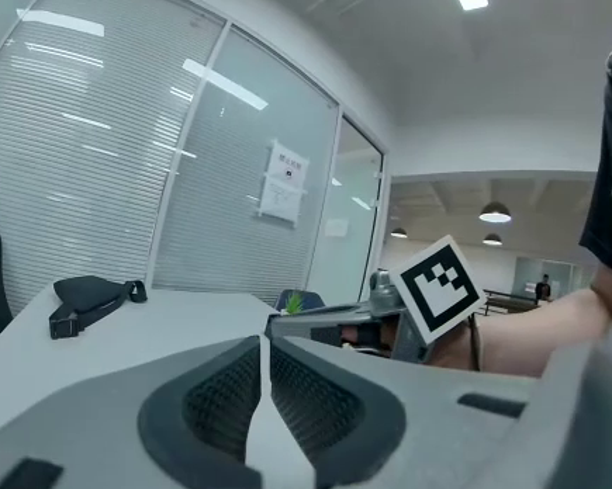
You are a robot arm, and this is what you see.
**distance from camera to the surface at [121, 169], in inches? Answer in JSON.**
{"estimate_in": 25.8}

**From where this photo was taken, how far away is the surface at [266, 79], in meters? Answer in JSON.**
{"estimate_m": 1.110}

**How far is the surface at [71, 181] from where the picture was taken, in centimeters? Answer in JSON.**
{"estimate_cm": 50.7}

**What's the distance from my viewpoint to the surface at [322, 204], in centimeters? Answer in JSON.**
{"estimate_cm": 158.9}

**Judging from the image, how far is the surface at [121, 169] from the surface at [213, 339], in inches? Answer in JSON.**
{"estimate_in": 31.4}

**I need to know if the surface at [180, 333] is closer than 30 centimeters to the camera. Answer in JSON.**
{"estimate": false}

